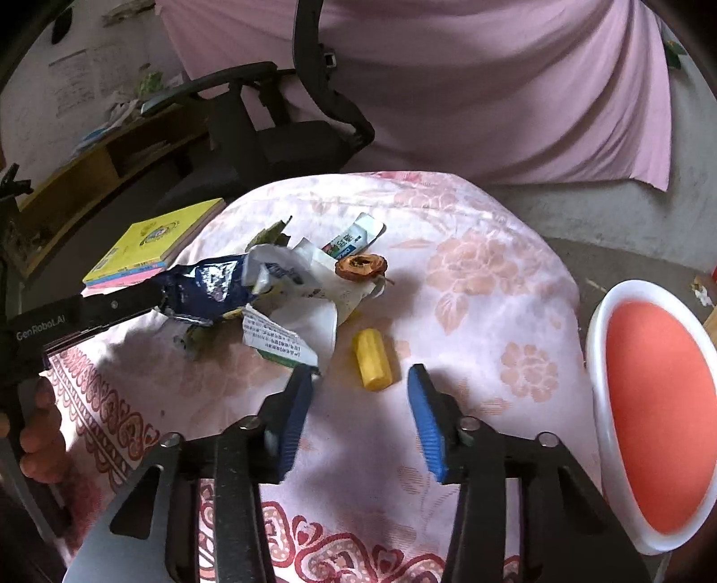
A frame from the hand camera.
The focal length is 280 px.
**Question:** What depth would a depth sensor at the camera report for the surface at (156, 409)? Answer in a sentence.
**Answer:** Seen from the camera, the surface at (156, 409) lies at a depth of 4.5 in.

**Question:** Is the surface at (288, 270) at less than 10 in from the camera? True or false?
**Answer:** true

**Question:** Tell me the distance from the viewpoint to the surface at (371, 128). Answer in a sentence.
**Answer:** The surface at (371, 128) is at a depth of 22.9 in.

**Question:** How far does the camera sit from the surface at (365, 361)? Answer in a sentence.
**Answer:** The depth of the surface at (365, 361) is 5.1 in.

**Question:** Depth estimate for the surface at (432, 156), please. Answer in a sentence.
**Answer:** The range from the camera to the surface at (432, 156) is 31.9 in.

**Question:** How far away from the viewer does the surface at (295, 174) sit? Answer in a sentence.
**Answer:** The surface at (295, 174) appears at a camera distance of 18.3 in.

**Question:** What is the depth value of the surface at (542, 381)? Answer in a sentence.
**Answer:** The surface at (542, 381) sits 4.2 in from the camera.

